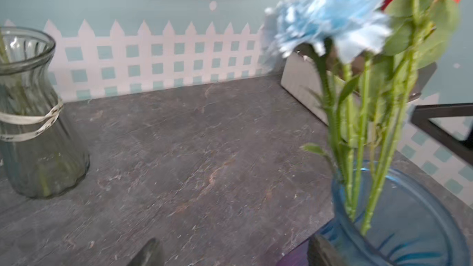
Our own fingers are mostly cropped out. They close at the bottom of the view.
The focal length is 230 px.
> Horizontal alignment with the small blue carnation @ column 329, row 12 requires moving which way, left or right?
right
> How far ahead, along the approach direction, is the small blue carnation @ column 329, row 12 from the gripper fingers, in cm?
6.3
